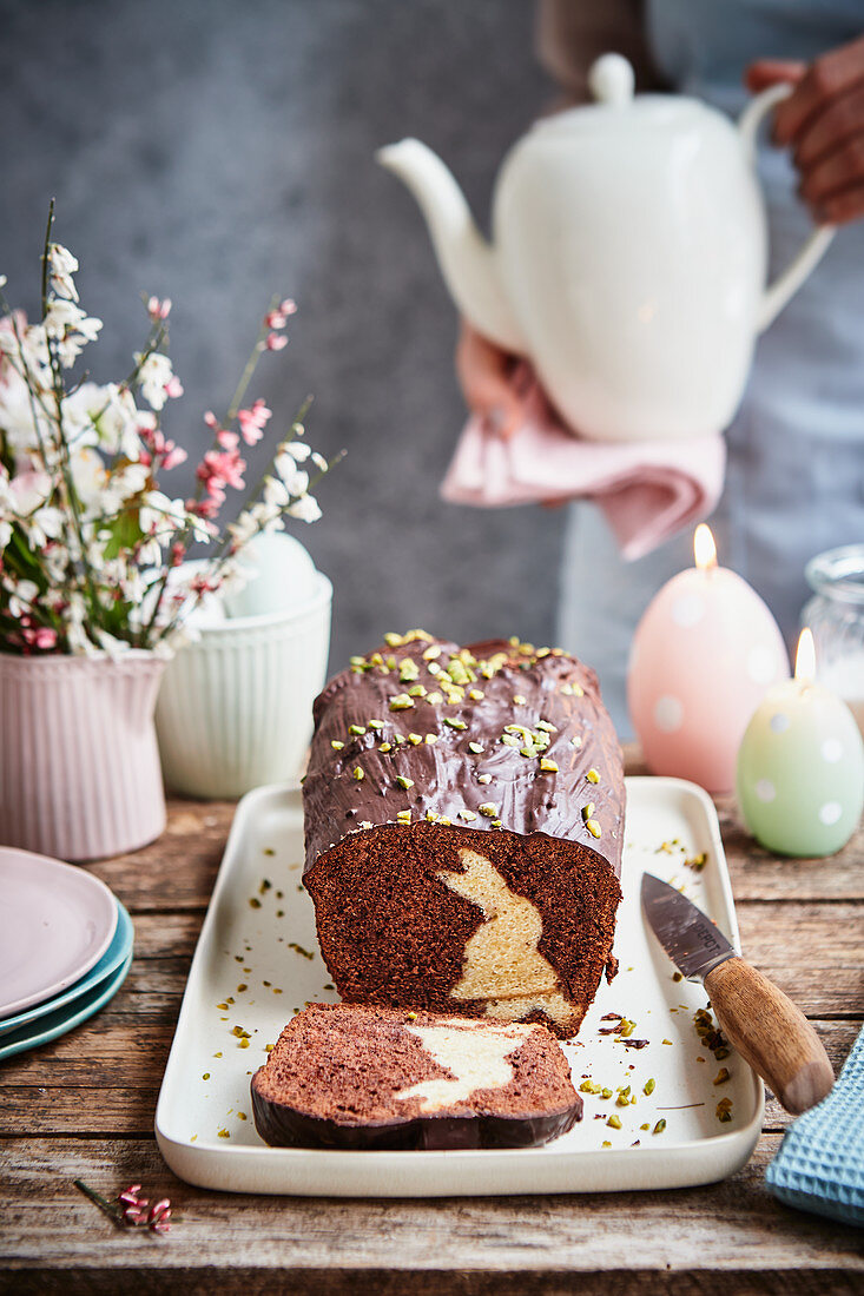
the chocolate loaf cake @ (467, 828) how wide
Answer:
That'd be about 0.117 m.
the knife how wide
Answer:
That'd be about 0.022 m.
the pink polka dot egg candle @ (700, 669) how wide
Answer:
That'd be about 0.070 m.
How long is it, the pink polka dot egg candle @ (700, 669)?
Answer:
Best guess, 0.112 m.
